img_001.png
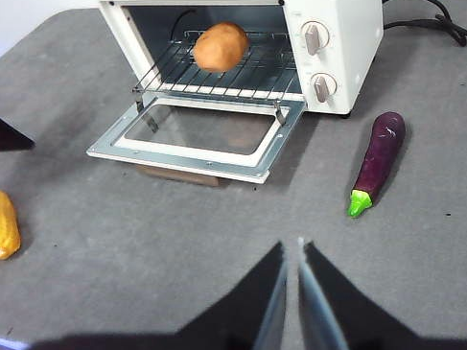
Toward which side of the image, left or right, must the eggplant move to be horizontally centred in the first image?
Left.
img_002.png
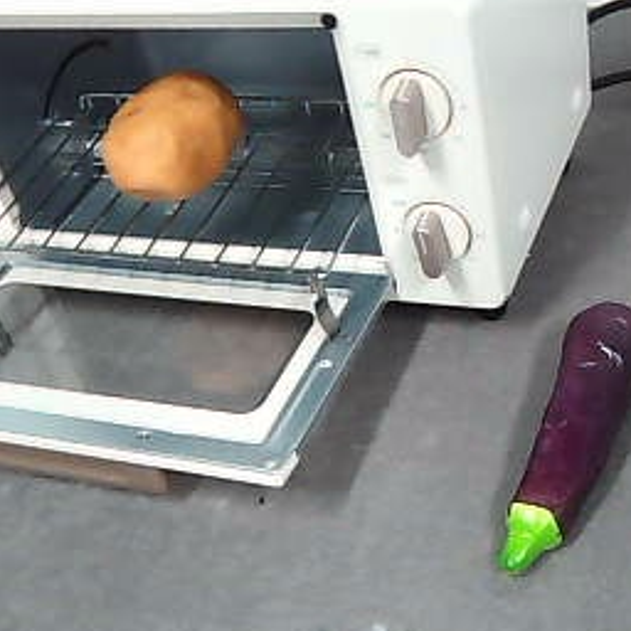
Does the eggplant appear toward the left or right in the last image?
Right.
